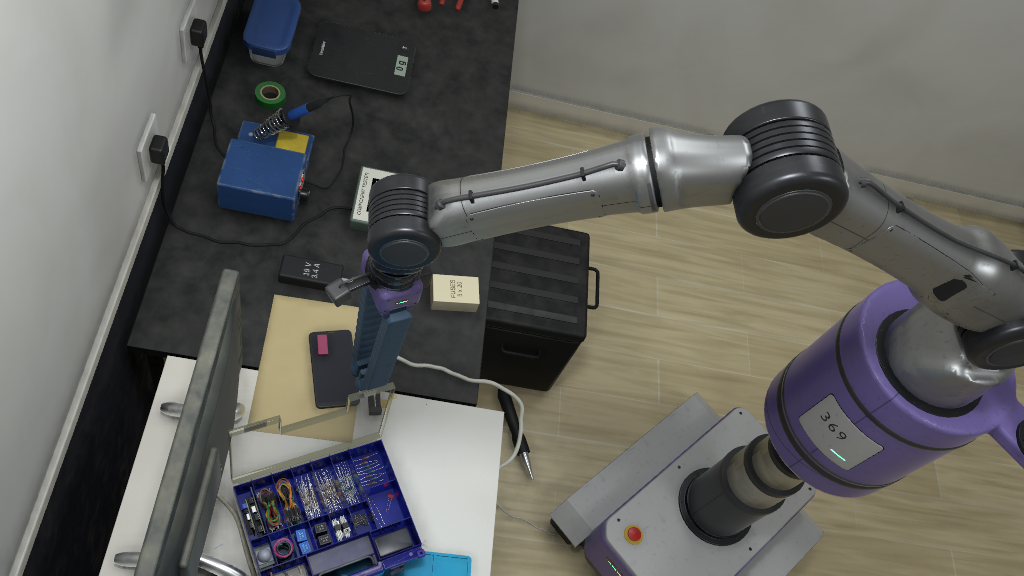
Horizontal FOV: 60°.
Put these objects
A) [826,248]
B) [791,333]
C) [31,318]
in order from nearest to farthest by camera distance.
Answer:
[31,318] < [791,333] < [826,248]

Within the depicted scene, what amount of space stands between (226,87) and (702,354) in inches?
62.73

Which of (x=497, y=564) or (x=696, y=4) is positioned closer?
(x=497, y=564)

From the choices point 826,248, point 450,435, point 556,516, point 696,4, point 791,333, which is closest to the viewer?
point 450,435

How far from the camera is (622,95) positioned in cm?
298.8

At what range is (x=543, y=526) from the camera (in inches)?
92.23

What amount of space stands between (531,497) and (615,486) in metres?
0.23

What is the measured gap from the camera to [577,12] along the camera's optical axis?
270.5cm

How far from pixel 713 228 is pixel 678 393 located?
65.3 centimetres

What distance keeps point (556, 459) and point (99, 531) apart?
1.19m

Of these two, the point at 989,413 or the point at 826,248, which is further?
the point at 826,248

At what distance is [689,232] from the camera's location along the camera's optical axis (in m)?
2.97

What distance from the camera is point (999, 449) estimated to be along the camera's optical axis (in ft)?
9.26

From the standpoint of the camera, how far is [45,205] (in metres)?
1.09

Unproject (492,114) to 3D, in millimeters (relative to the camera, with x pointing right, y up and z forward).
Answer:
(-44, 393, 2016)

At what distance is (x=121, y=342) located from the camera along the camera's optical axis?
1556 millimetres

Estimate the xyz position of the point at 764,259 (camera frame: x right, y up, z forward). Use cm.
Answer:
(84.7, 9.6, 298.9)

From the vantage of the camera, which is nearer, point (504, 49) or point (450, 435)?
point (450, 435)

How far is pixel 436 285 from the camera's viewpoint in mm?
1715

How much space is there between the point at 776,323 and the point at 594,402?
71.6 centimetres

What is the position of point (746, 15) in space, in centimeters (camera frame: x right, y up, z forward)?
(70.2, 81.6, 266.8)

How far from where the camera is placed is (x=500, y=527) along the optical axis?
2314mm

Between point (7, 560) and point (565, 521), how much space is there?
135.5cm
